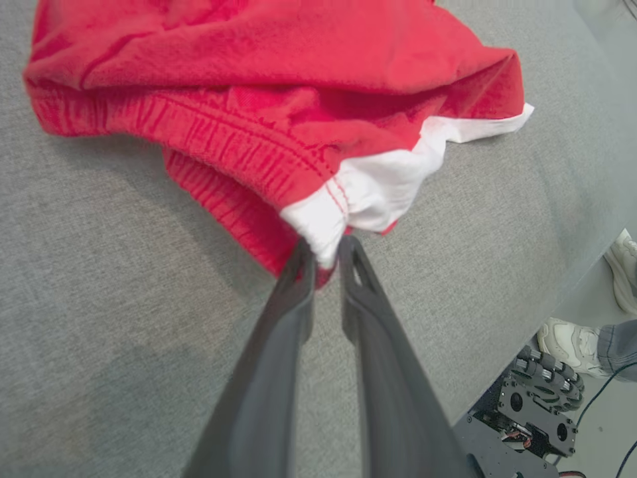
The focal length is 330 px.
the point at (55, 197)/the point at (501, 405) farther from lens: The point at (501, 405).
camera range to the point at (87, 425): 11 centimeters.
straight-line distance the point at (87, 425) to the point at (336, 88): 16 centimeters.
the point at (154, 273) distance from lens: 13 centimeters.
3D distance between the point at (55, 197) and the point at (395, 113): 16 centimeters.
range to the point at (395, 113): 18 centimeters.
